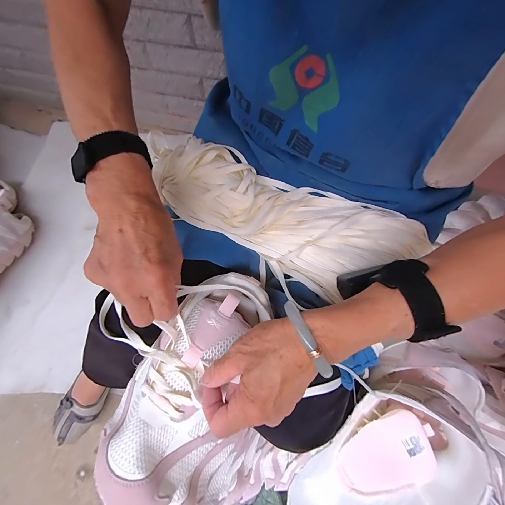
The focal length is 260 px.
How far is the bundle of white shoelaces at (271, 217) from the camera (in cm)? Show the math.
Edges: (146, 136), (433, 248)
Real span ≈ 37.5 cm
Apparent span = √((433 - 146)² + (248 - 136)²) = 308 px
Depth = focal length × real span / apparent span = 260 × 37.5 / 308 = 31.7 cm
